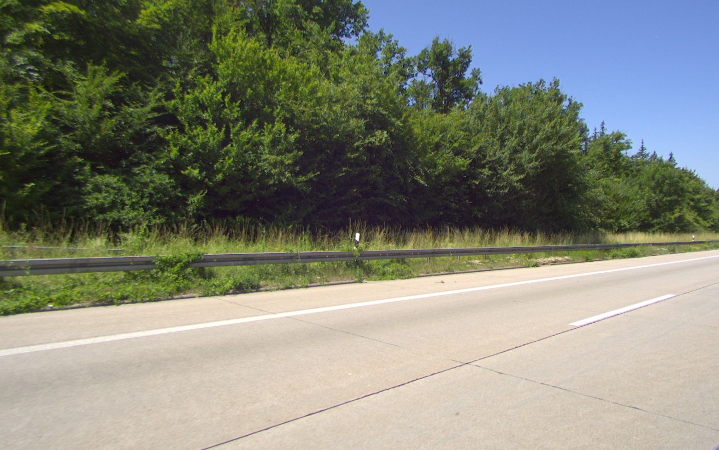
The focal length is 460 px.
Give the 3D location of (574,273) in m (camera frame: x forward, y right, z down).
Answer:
(17.20, 8.03, 1.72)

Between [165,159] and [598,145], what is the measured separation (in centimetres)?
6922

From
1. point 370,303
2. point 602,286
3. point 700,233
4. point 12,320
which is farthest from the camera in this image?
point 700,233

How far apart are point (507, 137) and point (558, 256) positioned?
327 inches

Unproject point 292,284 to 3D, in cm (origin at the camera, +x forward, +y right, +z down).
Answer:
(1207, -178, 151)

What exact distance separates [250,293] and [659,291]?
10268 mm

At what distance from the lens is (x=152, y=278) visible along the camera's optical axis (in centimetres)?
1039

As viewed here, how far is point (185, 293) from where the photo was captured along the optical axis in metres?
10.2

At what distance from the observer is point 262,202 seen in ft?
64.5

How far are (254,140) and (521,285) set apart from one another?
33.6ft

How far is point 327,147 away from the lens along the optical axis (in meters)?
20.1

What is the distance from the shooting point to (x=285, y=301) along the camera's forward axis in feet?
31.4

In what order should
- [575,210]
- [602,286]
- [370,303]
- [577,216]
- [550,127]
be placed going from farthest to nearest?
[577,216], [575,210], [550,127], [602,286], [370,303]

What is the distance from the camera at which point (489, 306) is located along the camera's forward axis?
9.29 metres

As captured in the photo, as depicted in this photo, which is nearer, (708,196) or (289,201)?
(289,201)

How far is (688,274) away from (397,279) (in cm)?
1088

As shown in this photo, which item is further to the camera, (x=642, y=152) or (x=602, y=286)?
(x=642, y=152)

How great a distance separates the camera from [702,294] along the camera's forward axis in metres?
11.3

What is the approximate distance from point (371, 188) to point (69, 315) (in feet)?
48.1

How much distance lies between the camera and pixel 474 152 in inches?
985

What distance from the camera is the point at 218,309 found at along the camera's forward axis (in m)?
8.62

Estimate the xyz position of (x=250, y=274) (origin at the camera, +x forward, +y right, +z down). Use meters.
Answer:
(11.72, -2.80, 1.24)
